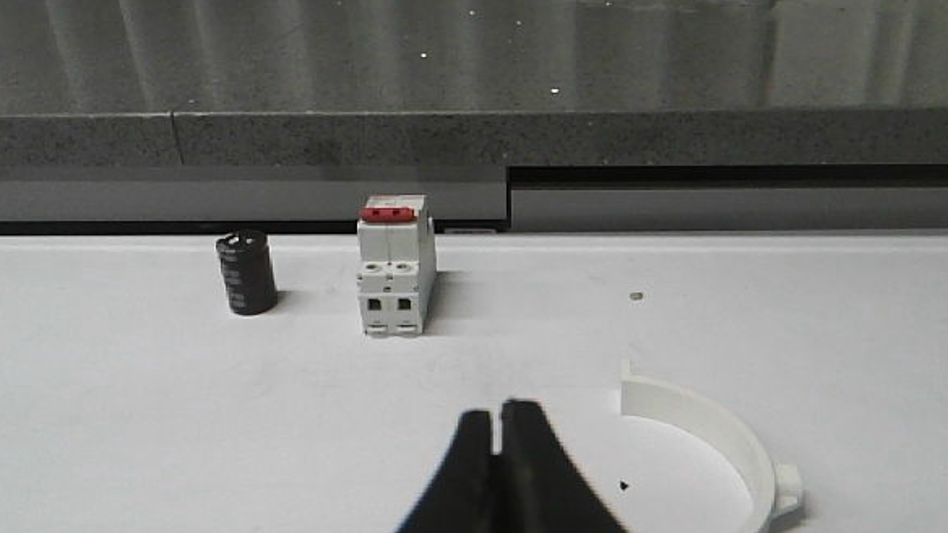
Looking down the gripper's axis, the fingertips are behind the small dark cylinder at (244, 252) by 35.3cm.
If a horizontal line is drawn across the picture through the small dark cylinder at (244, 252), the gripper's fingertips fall below it.
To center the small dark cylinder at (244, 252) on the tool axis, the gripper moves 15.6cm left and 10.0cm down.
